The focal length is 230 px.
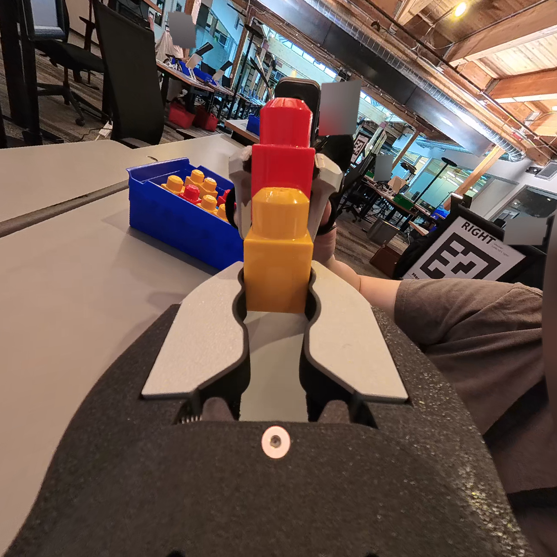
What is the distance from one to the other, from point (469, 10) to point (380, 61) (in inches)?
55.64

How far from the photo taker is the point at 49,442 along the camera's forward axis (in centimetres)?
18.5

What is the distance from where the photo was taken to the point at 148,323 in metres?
0.300

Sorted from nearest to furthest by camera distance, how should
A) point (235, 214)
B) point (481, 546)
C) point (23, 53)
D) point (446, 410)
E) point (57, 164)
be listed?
point (481, 546) < point (446, 410) < point (235, 214) < point (57, 164) < point (23, 53)

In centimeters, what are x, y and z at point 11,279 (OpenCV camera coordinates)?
(-30.0, 0.1, 26.2)

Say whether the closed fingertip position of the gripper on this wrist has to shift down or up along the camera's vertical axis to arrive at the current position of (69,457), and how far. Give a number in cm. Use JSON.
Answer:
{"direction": "down", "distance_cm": 4.6}

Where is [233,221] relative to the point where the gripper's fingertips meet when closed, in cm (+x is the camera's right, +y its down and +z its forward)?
(-4.0, -4.4, 6.8)

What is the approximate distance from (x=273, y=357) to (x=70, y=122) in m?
3.164

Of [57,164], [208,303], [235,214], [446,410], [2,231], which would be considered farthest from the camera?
[57,164]

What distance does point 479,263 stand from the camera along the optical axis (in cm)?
67.8

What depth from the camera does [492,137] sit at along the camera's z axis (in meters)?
4.820

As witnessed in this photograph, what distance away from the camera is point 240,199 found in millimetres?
164

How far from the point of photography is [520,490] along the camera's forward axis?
0.838 ft

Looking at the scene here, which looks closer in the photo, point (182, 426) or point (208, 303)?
point (182, 426)

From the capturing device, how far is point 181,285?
1.237ft

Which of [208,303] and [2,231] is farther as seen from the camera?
[2,231]

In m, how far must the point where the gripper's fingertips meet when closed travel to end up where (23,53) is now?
0.996

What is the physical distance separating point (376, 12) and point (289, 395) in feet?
20.545

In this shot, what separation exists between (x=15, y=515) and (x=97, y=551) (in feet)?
0.720

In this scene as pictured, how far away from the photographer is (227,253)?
0.423 metres

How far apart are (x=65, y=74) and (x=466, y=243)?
3.522m

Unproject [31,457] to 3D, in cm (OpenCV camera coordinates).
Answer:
(-18.5, 13.5, 17.5)

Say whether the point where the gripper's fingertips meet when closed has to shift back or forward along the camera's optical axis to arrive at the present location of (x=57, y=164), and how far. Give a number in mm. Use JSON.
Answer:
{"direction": "forward", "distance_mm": 316}

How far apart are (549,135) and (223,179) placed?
7172 millimetres

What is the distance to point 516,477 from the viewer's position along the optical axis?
0.262 m

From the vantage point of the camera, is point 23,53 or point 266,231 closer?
point 266,231

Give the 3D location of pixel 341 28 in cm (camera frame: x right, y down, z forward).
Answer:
(118.0, -467.9, 437.0)
